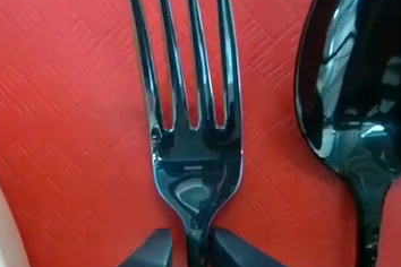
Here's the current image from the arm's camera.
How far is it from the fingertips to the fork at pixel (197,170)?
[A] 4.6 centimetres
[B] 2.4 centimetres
B

